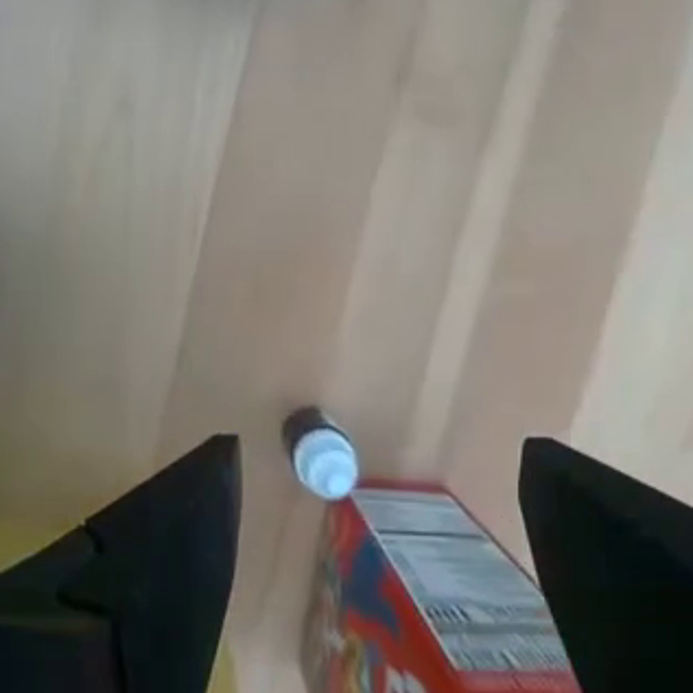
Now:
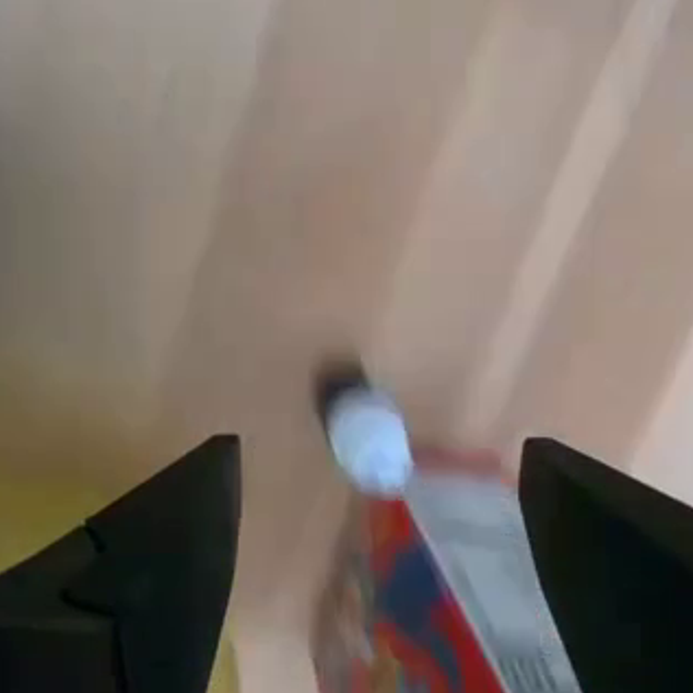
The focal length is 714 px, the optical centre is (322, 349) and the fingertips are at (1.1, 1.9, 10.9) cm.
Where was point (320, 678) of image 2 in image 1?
[307, 685]
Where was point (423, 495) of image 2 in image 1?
[375, 511]
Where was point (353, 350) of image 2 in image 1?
[311, 400]
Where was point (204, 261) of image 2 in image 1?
[184, 338]
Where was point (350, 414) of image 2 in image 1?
[314, 451]
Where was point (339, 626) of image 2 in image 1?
[319, 632]
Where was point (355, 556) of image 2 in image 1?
[325, 565]
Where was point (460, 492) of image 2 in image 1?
[407, 512]
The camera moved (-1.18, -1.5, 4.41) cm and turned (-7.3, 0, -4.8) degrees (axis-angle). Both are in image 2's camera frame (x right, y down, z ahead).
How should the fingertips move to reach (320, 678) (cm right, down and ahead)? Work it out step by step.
In image 1: (307, 685)
Lens distortion: small
With the camera's turn undone = (307, 685) rotated by (7.3, 0, 4.8) degrees = (285, 577)
Shift in y = 577 - 678 = -101 px
Pixels from centre = 577 - 349 = 228 px
Depth = (focal length × move down - pixels from centre × move ahead) / shift = (714 × (-1.5) - 228 × 4.41) / (-101) = (-1071 - 1005.48) / (-101) = -2076.48 / (-101) = 20.6 cm
Right of the camera = (x - centre x) × depth / focal length = (320 - 322) × 20.6 / 714 = -0.1 cm
Down from the camera = (y - centre y) × depth / focal length = (678 - 349) × 20.6 / 714 = 9.5 cm
Offset = (right, down, depth) - fingertips = (-0.1, 9.5, 20.6) - (1.1, 1.9, 10.9) = (-1.2, 7.6, 9.7) cm
Is that point where the fingertips would close? no
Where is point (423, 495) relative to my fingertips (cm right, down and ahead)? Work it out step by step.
In image 1: (375, 511)
Lens distortion: small
With the camera's turn undone = (375, 511) rotated by (7.3, 0, 4.8) degrees = (364, 421)
Shift in y = 421 - 495 = -74 px
Pixels from centre = 421 - 349 = 72 px
Depth = (focal length × move down - pixels from centre × move ahead) / shift = (714 × (-1.5) - 72 × 4.41) / (-74) = (-1071 - 317.52) / (-74) = -1388.52 / (-74) = 18.8 cm
Right of the camera = (x - centre x) × depth / focal length = (423 - 322) × 18.8 / 714 = 2.7 cm
Down from the camera = (y - centre y) × depth / focal length = (495 - 349) × 18.8 / 714 = 3.8 cm
Offset = (right, down, depth) - fingertips = (2.7, 3.8, 18.8) - (1.1, 1.9, 10.9) = (1.6, 1.9, 7.9) cm
Is that point where the fingertips would close? no
